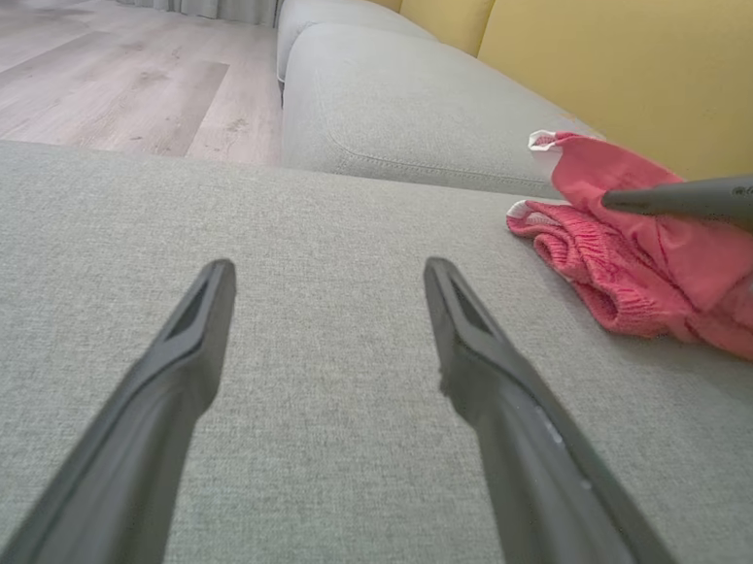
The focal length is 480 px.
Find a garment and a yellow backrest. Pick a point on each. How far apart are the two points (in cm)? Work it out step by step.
Garment: at (673, 276), depth ≈ 25.4 cm
Yellow backrest: at (657, 41), depth ≈ 83.2 cm
Offset in the image plane ≈ 55.2 cm
Depth offset = 83.2 − 25.4 = 57.8 cm
Distance = √(offset in the image plane² + depth offset²) = √(55.2² + 57.8²) = 79.9 cm
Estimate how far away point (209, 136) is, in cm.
144.6
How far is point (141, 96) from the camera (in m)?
1.648
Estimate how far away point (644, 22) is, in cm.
87.1
